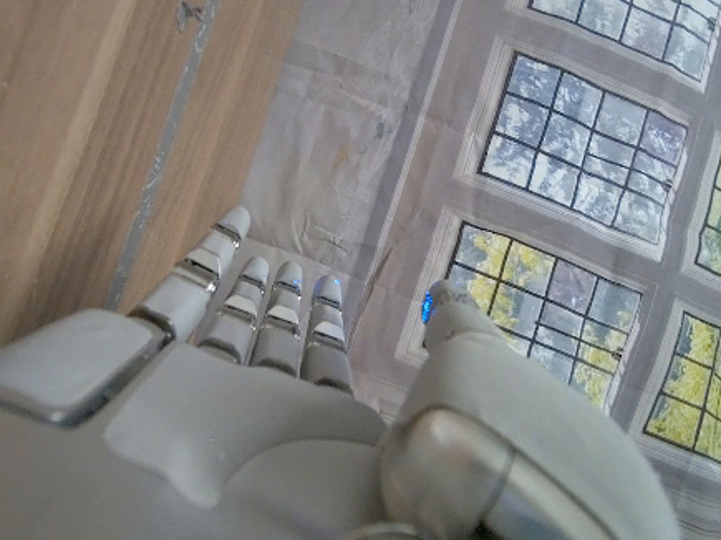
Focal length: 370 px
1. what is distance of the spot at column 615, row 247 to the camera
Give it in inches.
22.5 in
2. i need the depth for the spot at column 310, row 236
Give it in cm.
49.2 cm
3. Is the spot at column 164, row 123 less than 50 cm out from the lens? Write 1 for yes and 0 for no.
1
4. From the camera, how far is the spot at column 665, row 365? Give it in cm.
58.2 cm
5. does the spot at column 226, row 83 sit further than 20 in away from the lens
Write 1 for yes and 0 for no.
0
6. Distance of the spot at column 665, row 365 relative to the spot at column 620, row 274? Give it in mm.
133 mm
